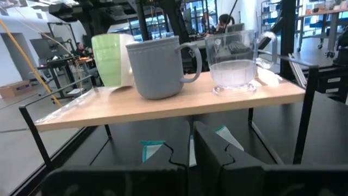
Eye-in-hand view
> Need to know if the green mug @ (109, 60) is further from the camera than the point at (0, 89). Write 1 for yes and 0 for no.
0
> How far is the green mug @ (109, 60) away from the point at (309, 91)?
approx. 31.8 cm
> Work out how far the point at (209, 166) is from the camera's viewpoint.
approx. 7.3 cm
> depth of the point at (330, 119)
approx. 39.5 cm
